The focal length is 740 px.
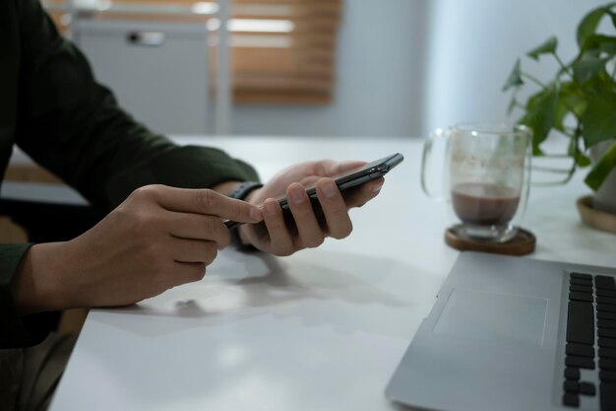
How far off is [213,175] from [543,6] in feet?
3.47

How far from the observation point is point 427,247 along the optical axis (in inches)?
33.4

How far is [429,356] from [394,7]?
2781mm

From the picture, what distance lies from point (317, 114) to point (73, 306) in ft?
8.88

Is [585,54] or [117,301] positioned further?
[585,54]

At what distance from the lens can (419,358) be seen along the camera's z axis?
0.52m

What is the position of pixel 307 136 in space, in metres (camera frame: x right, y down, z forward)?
(0.00, -0.31, 3.35)

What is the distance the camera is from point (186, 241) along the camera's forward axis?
65 centimetres

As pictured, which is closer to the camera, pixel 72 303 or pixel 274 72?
pixel 72 303

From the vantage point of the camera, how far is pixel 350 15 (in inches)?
124

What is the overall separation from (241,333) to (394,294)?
17 centimetres

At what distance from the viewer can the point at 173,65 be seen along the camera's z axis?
2.70 m

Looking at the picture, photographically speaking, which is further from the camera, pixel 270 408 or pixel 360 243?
pixel 360 243

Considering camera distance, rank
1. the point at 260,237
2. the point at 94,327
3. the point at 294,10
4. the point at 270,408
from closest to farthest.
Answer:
the point at 270,408 → the point at 94,327 → the point at 260,237 → the point at 294,10

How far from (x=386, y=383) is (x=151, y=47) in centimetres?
238

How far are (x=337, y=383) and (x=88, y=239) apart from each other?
10.7 inches

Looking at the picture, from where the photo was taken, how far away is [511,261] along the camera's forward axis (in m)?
0.77

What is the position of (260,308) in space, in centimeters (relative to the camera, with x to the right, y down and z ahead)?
(-4, 9, 64)

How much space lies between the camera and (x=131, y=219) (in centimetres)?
64

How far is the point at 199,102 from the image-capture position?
2.72 m

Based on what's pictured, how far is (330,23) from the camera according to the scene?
312 centimetres

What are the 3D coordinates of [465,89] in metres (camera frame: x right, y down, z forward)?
(0.46, -0.34, 2.16)

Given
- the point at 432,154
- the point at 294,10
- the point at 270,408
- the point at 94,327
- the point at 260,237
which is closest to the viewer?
the point at 270,408
